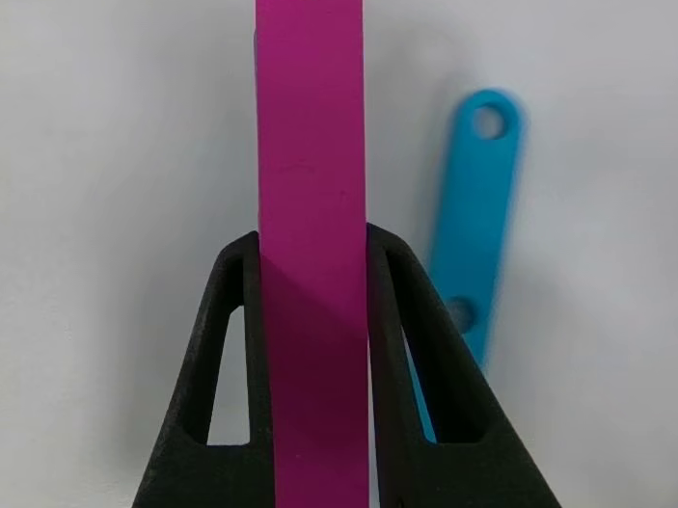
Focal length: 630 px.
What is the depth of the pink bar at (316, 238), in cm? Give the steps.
Actual span ≈ 2.1 cm
Endpoints: (258, 240), (366, 238)
Span in pixels = sqrt((366 - 258)^2 + (240 - 238)^2) = 108 px
Distance = focal length * actual span / span in pixels = 630 * 2.1 / 108 = 12.2 cm
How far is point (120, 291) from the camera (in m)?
0.164
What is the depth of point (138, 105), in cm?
16.7
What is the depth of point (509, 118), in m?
0.168
